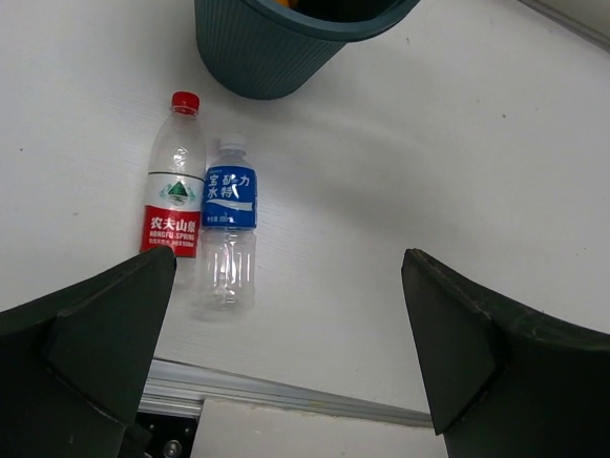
Prompt: Which side of the image is free of the red-labelled bottle @ x=176, y=168, left or right?
Response: right

Prompt: Which half of the picture would contain the red-labelled bottle @ x=176, y=168, right or left, after a flip that keeps the left and right edges where they are?
Response: left

